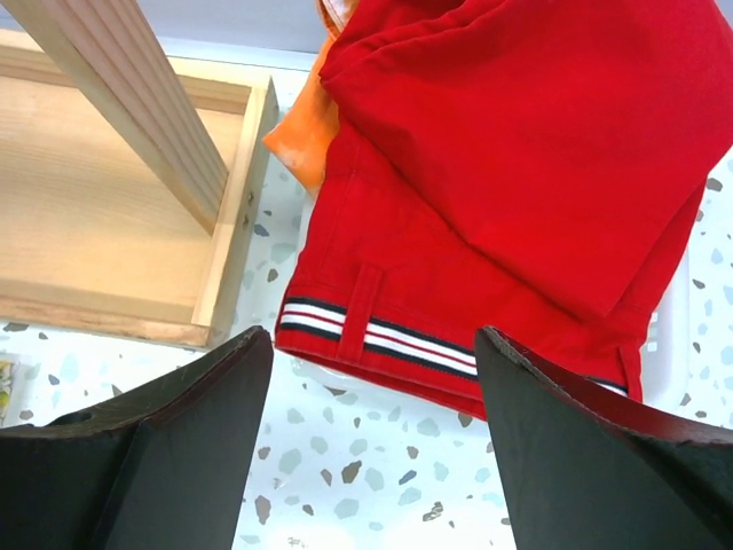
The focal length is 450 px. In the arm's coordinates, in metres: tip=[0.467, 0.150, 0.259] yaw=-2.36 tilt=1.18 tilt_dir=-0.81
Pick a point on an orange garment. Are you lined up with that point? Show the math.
Orange garment: at (301, 138)
Going straight down, the gripper lands at: (364, 367)
Gap right in the image ≈ -0.038 m
Gap up in the image ≈ 0.131 m
Image right, in the arm's axes = (cos(yaw), sin(yaw)) = (cos(-2.36), sin(-2.36)) = (-0.710, -0.704)
Image up, in the arm's axes = (-sin(yaw), cos(yaw)) = (0.704, -0.710)
Move = gap right × image right + gap up × image up = -0.038 × (-0.710, -0.704) + 0.131 × (0.704, -0.710) = (0.119, -0.066) m
Target = tip + move = (0.467, 0.150) + (0.119, -0.066) = (0.586, 0.084) m
Distance to move = √(0.119² + (-0.066)²) = 0.136 m
Lined up (within 0.02 m)? 0.136 ≥ 0.02, so no
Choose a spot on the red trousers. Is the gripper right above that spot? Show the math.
Red trousers: at (525, 149)
Going straight down, the gripper lands at: (364, 367)
Gap right in the image ≈ 0.095 m
Gap up in the image ≈ 0.128 m
Image right, in the arm's axes = (cos(yaw), sin(yaw)) = (cos(-2.36), sin(-2.36)) = (-0.710, -0.704)
Image up, in the arm's axes = (-sin(yaw), cos(yaw)) = (0.704, -0.710)
Move = gap right × image right + gap up × image up = 0.095 × (-0.710, -0.704) + 0.128 × (0.704, -0.710) = (0.023, -0.158) m
Target = tip + move = (0.467, 0.150) + (0.023, -0.158) = (0.490, -0.008) m
Distance to move = √(0.023² + (-0.158)²) = 0.160 m
Lined up (within 0.02 m)? 0.160 ≥ 0.02, so no
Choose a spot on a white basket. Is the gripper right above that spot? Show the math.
White basket: at (665, 360)
Going straight down, the gripper lands at: (364, 367)
Gap right in the image ≈ 0.204 m
Gap up in the image ≈ 0.012 m
Image right, in the arm's axes = (cos(yaw), sin(yaw)) = (cos(-2.36), sin(-2.36)) = (-0.710, -0.704)
Image up, in the arm's axes = (-sin(yaw), cos(yaw)) = (0.704, -0.710)
Move = gap right × image right + gap up × image up = 0.204 × (-0.710, -0.704) + 0.012 × (0.704, -0.710) = (-0.136, -0.152) m
Target = tip + move = (0.467, 0.150) + (-0.136, -0.152) = (0.331, -0.002) m
Distance to move = √((-0.136)² + (-0.152)²) = 0.204 m
Lined up (within 0.02 m)? 0.204 ≥ 0.02, so no
